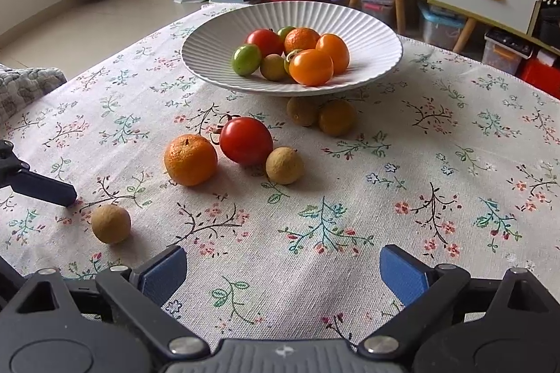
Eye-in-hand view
Would you mind estimating how wide the orange fruit located at (191,156) is, in inches? Answer in a sentence.
The real-world width of the orange fruit located at (191,156) is close to 1.4 inches.
Distance of the orange fruit located at (191,156) from the lens, in inches? Answer in a sentence.
The orange fruit located at (191,156) lies at roughly 8.2 inches from the camera.
How much jaw opening does the red tomato located at (245,138) require, in inches? Answer in a sentence.
The red tomato located at (245,138) is approximately 1.4 inches in width.
